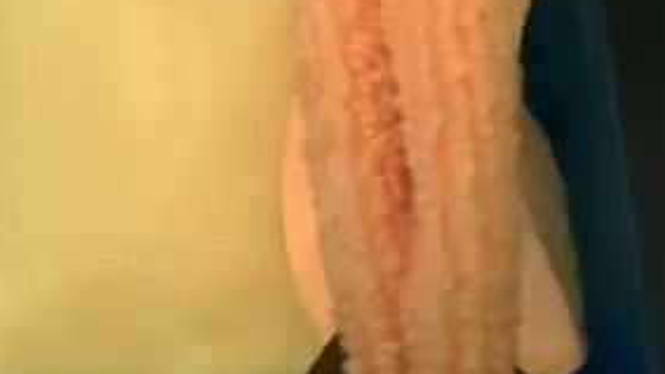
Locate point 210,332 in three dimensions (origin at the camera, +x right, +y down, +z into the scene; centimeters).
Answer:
(-2.6, 3.2, 16.3)

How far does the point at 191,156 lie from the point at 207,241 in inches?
0.78

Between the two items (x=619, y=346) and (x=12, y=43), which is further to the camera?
(x=12, y=43)

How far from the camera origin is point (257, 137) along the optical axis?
0.170 meters

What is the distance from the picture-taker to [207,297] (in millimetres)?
164

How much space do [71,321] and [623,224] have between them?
0.122 meters

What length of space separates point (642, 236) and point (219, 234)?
12.1 cm

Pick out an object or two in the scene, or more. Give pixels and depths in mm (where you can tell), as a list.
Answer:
- yellow towel (81, 111): 178 mm
- orange towel (421, 135)

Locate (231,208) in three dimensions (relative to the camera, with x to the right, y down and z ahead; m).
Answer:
(-0.022, 0.005, 0.166)

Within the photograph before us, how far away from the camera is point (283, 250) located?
163 millimetres

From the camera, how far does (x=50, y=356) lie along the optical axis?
6.53 inches

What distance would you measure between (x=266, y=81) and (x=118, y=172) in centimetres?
3.9

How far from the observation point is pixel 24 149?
177mm

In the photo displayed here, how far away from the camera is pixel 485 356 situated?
0.237 ft

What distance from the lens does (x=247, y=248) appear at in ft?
0.538

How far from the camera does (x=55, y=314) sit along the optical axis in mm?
167
